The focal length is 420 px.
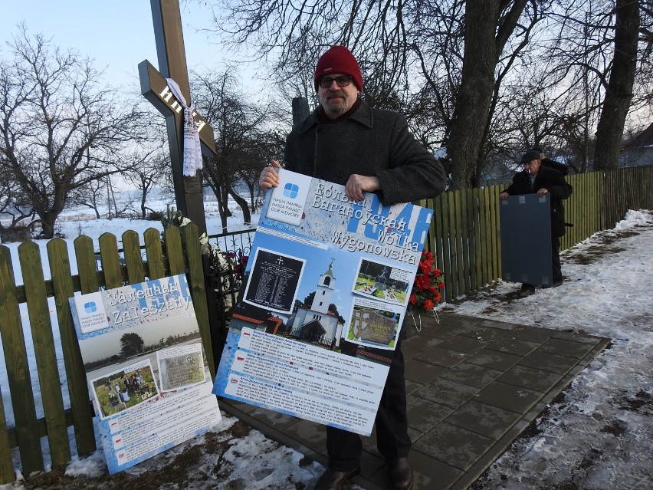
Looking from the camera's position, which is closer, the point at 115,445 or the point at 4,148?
the point at 115,445

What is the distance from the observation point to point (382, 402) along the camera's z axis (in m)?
2.05

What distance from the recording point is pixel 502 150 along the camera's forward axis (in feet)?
41.8

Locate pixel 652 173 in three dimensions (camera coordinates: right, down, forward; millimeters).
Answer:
(10827, -2366, 14047)

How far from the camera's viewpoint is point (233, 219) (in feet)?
81.6

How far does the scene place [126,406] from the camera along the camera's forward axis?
2.56 metres

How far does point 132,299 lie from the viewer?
269 centimetres

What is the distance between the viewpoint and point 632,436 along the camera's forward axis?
7.90 feet

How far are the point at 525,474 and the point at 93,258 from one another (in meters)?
2.74

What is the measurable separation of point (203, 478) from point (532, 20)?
10489mm

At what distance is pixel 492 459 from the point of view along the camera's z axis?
7.57ft

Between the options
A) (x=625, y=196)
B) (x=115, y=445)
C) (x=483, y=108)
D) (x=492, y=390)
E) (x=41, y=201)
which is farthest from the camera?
(x=41, y=201)

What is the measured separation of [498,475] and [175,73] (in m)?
3.81

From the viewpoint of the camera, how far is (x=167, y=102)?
354 centimetres

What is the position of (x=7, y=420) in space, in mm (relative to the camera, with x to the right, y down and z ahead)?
(-2288, 1258, 3033)

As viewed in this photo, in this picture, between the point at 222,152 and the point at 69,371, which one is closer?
the point at 69,371

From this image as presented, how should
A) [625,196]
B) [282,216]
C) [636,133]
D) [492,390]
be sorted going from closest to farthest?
[282,216], [492,390], [625,196], [636,133]

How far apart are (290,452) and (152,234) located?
5.36ft

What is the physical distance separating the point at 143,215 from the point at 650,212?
72.7ft

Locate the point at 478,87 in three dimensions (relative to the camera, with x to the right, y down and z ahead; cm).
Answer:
(249, -258, 692)

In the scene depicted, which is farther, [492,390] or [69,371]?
[492,390]

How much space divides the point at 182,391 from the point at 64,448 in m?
0.73

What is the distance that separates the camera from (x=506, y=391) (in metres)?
3.05
